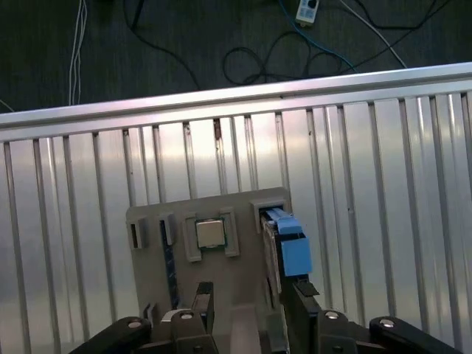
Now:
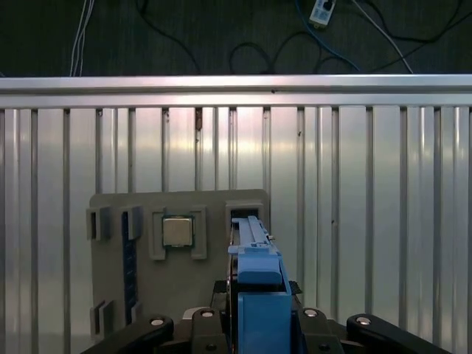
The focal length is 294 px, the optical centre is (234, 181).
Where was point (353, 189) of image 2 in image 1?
[364, 177]
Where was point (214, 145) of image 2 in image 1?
[234, 151]
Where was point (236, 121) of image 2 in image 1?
[251, 127]
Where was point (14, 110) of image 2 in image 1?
[47, 139]
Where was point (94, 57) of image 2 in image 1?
[91, 76]
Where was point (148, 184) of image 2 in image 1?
[177, 193]
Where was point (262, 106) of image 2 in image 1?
[273, 112]
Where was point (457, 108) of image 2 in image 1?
[450, 95]
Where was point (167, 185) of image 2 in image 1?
[194, 192]
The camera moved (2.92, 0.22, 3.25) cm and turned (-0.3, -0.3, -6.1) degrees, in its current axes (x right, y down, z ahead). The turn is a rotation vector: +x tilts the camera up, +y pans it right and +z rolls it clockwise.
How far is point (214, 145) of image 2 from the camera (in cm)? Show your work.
In image 1: (234, 151)
Lens distortion: small
With the camera's turn undone = (234, 151) rotated by (0.3, 0.3, 6.1) degrees = (239, 150)
Parallax in x = 239 - 214 = 25 px
Pixels from centre = 239 - 234 = 5 px
Depth = (focal length · move right - pixels from centre · move ahead) / parallax = (294 · 2.92 - 5 · 3.25) / 25 = (858.48 - 16.25) / 25 = 842.23 / 25 = 33.7 cm
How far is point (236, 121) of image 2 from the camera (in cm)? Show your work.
In image 1: (251, 127)
Lens distortion: small
With the camera's turn undone = (251, 127) rotated by (0.3, 0.3, 6.1) degrees = (258, 128)
Parallax in x = 258 - 236 = 22 px
Pixels from centre = 258 - 234 = 24 px
Depth = (focal length · move right - pixels from centre · move ahead) / parallax = (294 · 2.92 - 24 · 3.25) / 22 = (858.48 - 78) / 22 = 780.48 / 22 = 35.5 cm
